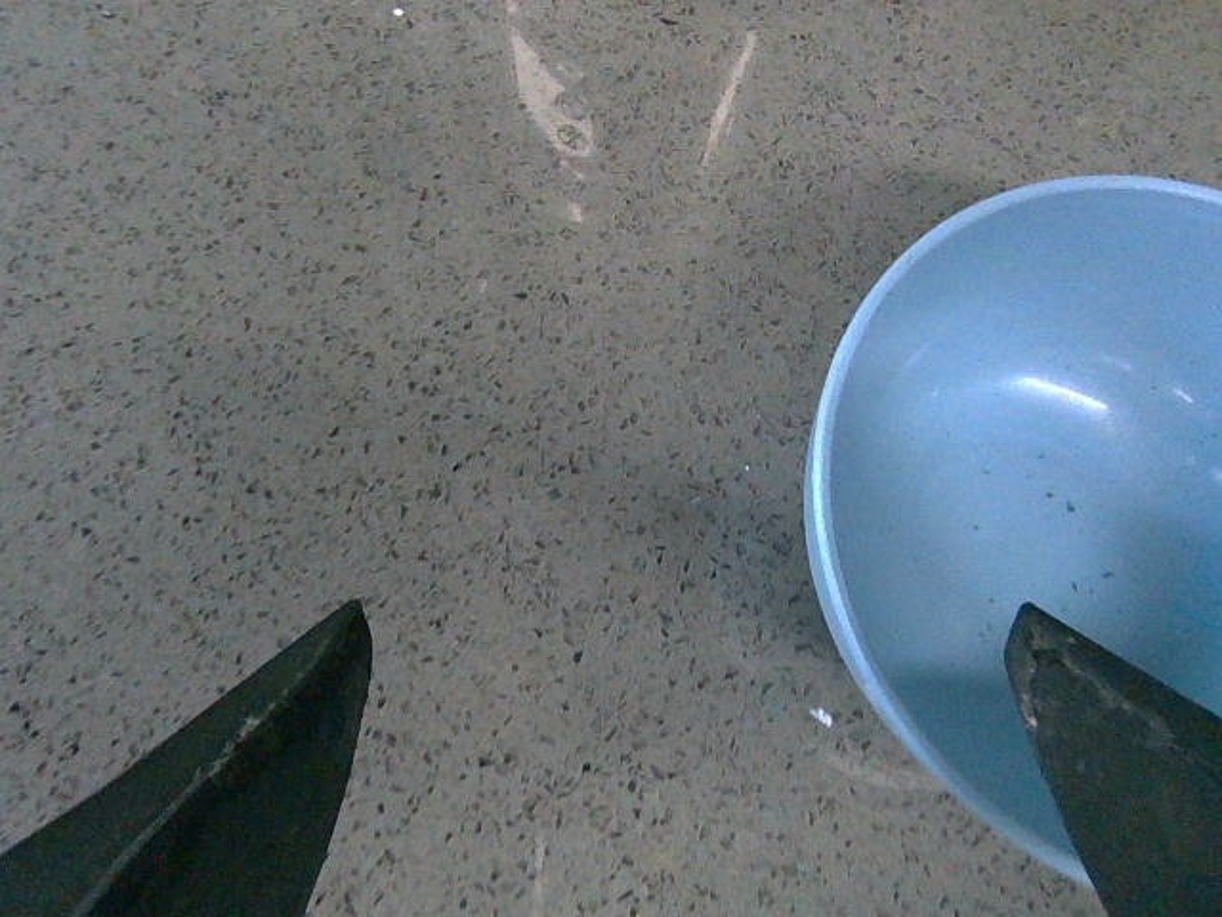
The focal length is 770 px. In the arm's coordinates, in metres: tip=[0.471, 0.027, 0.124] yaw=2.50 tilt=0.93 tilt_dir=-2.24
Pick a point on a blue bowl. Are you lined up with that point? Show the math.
Blue bowl: pixel (1016, 444)
Where the gripper would land if lowered straight down: (628, 698)
Offset right in the image: about 0.099 m
Offset up in the image: about 0.063 m
Image right, in the arm's axes = (cos(yaw), sin(yaw)) = (cos(2.50), sin(2.50)) = (-0.801, 0.598)
Image up, in the arm's axes = (-sin(yaw), cos(yaw)) = (-0.598, -0.801)
Move = offset right * image right + offset up * image up = 0.099 * (-0.801, 0.598) + 0.063 * (-0.598, -0.801) = (-0.117, 0.009) m
New position = tip + move = (0.471, 0.027) + (-0.117, 0.009) = (0.354, 0.036) m
Distance to move = sqrt((-0.117)^2 + 0.009^2) = 0.117 m
Lined up (within 0.02 m)? 0.117 >= 0.02, so no
